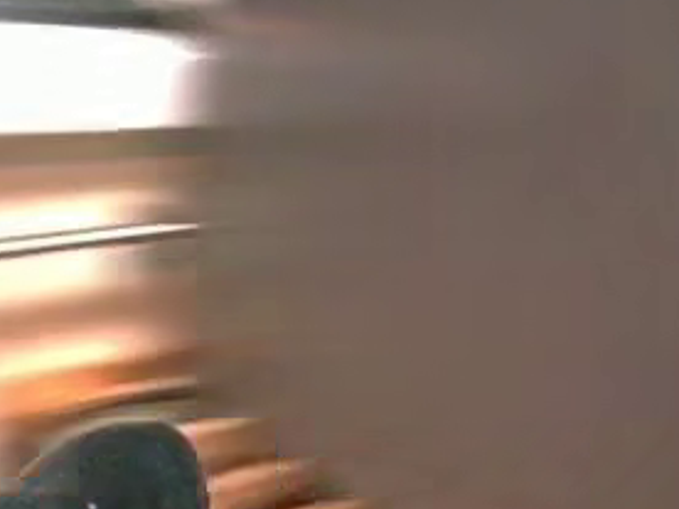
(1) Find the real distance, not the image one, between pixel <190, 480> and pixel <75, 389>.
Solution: 43.9cm or so.
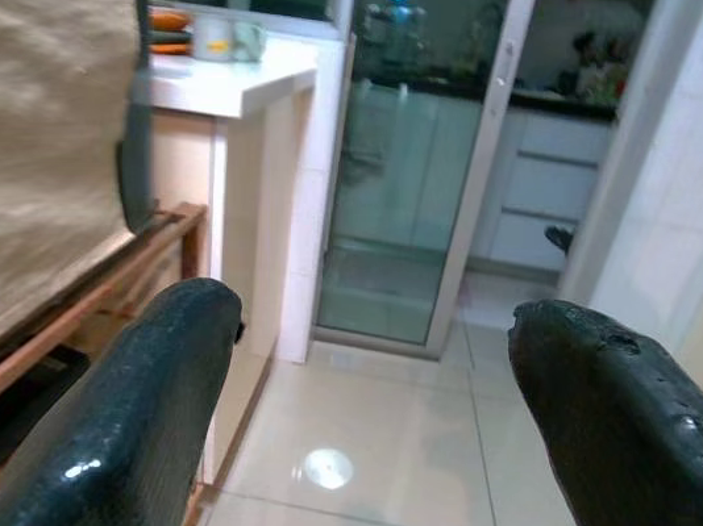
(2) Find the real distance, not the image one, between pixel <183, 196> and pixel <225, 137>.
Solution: 10.5cm or so.
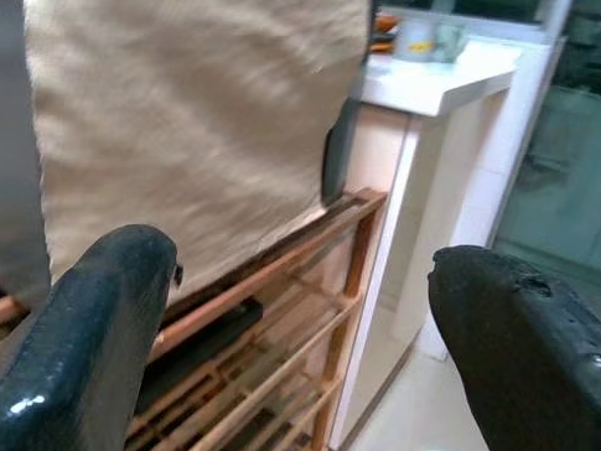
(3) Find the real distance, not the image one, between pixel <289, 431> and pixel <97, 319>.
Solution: 81.9cm or so.
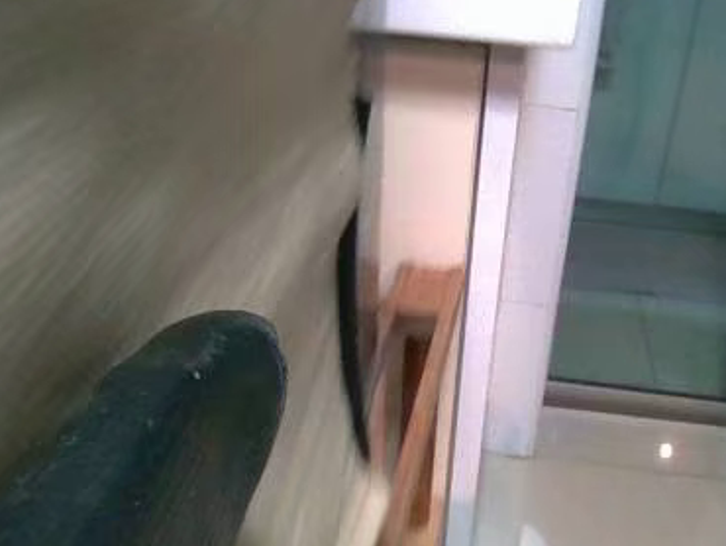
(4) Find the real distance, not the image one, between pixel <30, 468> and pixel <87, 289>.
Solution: 2.8cm or so.
